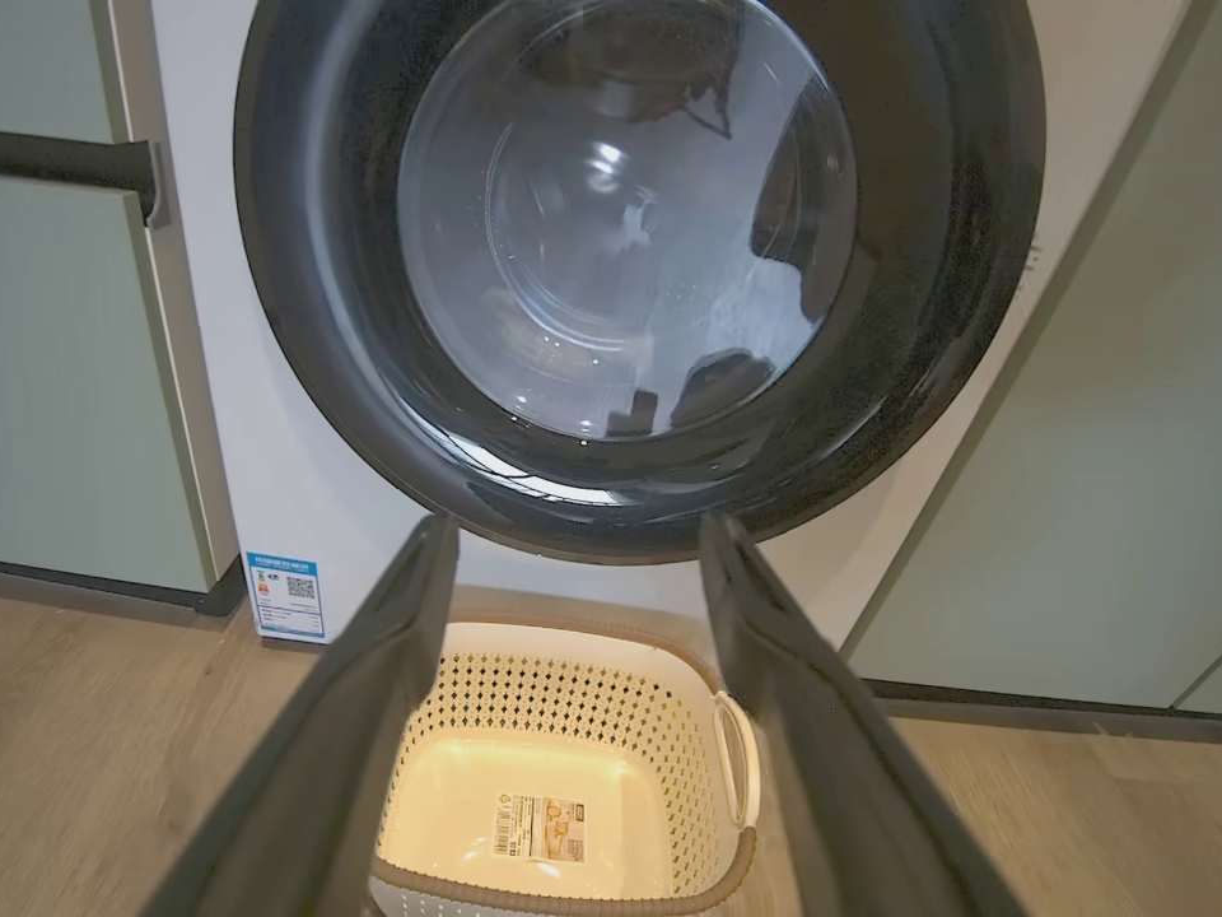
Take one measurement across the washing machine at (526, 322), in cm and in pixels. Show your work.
Actual size ≈ 58.3 cm
Opposite edges: (199, 322), (1025, 322)
Apparent size = 1025 - 199 = 826 px
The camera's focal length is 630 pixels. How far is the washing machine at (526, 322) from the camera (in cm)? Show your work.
Distance = focal length × actual size / apparent size = 630 × 58.3 / 826 = 44.5 cm
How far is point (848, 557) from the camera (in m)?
0.54
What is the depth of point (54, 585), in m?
0.67
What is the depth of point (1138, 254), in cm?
39.4
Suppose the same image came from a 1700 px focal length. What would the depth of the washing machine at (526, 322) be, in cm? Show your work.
Distance = focal length × actual size / apparent size = 1700 × 58.3 / 826 = 120.0 cm
